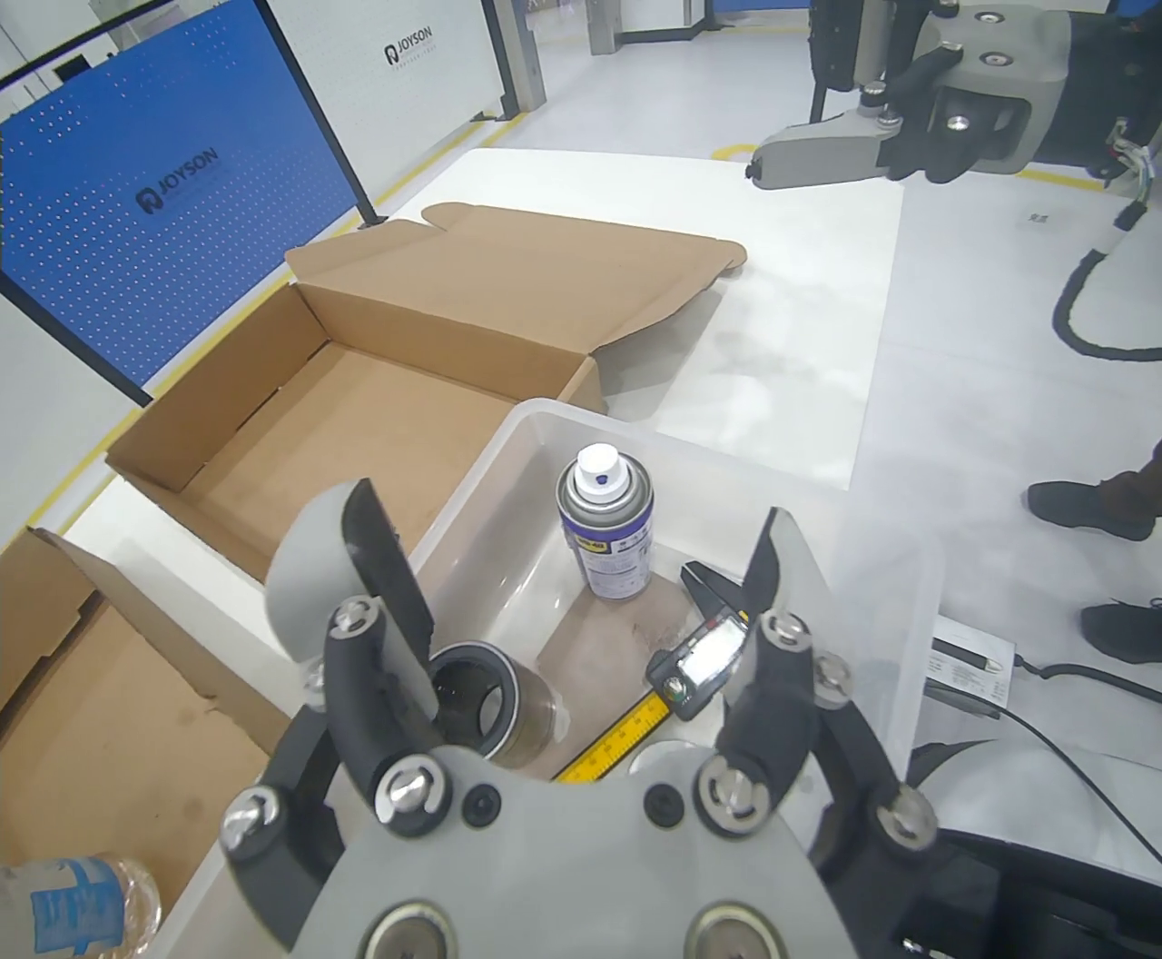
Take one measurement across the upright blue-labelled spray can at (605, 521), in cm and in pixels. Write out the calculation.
Physical span ≈ 3.8 cm
Opposite edges: (561, 521), (650, 521)
Span in pixels = 650 − 561 = 89 px
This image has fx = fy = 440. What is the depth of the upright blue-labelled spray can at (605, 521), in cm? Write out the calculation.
Depth = focal length × physical span ÷ span in pixels = 440 × 3.8 ÷ 89 = 18.8 cm
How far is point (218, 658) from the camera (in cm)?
28.3
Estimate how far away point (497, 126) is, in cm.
278.9
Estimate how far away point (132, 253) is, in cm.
157.4
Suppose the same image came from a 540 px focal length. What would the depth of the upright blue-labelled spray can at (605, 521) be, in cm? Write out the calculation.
Depth = focal length × physical span ÷ span in pixels = 540 × 3.8 ÷ 89 = 23.1 cm
